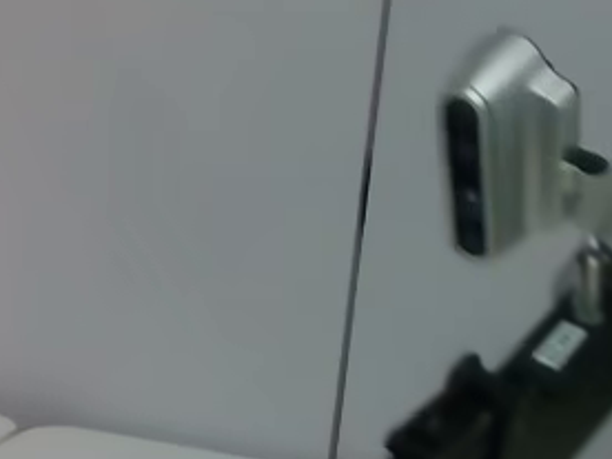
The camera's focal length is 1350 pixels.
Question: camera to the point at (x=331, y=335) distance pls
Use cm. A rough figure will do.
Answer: around 84 centimetres

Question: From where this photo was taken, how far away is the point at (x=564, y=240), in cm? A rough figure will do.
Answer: around 80 centimetres

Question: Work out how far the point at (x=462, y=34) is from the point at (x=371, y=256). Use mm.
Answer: around 144 millimetres

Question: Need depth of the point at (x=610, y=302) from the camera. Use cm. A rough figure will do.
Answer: around 50 centimetres

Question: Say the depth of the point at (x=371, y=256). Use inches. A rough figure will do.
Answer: around 33 inches

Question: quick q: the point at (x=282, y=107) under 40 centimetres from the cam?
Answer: nope

